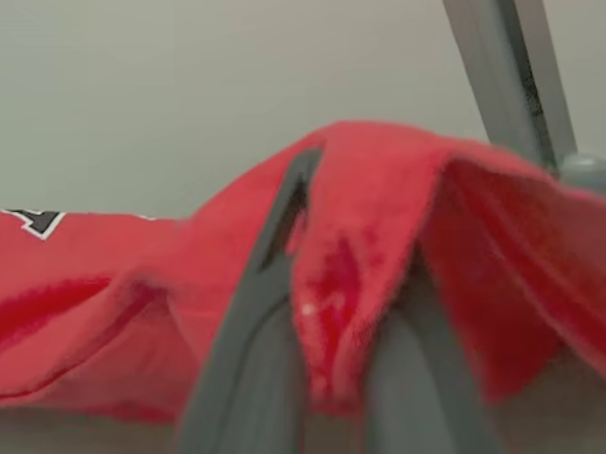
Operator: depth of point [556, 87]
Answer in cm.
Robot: 43.8
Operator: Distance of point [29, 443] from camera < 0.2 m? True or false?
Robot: false
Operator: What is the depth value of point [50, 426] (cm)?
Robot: 33.3
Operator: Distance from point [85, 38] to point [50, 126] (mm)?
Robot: 116
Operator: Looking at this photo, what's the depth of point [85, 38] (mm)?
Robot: 537
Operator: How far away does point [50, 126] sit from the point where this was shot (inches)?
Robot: 24.4
